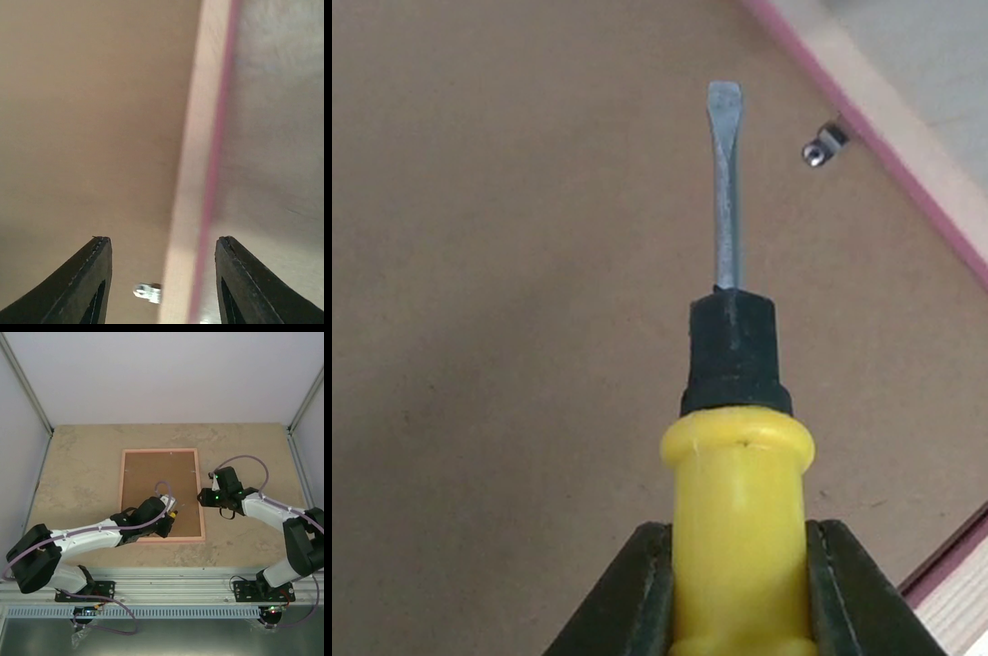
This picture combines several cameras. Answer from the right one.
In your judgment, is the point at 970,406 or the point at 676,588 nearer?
the point at 676,588

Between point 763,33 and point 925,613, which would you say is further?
point 763,33

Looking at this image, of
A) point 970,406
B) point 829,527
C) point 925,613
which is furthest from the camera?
point 970,406

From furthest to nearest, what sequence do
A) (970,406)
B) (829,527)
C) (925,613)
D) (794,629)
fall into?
(970,406)
(925,613)
(829,527)
(794,629)

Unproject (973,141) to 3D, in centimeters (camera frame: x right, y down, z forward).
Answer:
(10.0, -6.0, 21.7)

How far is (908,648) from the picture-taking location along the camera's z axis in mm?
59

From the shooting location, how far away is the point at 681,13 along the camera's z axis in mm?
206

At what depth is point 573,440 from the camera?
17.0 centimetres

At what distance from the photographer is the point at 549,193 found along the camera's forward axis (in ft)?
0.61

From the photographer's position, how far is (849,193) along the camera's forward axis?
19.5 centimetres

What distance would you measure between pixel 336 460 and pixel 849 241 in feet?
0.45

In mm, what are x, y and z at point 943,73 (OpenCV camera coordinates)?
(93, -84, 223)

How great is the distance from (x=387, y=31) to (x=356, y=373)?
0.304 ft

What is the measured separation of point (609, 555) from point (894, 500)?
7.1cm

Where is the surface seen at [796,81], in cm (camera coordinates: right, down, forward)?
(4.0, -7.3, 20.4)

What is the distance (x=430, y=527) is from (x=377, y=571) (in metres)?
0.01

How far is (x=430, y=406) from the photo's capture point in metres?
0.17

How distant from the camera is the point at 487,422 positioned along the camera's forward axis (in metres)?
0.17

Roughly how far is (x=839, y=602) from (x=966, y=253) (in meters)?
0.15

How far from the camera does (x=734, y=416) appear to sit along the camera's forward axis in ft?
0.28

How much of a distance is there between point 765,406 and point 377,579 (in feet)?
0.36

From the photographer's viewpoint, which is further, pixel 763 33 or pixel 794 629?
pixel 763 33

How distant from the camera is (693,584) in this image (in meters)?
0.07
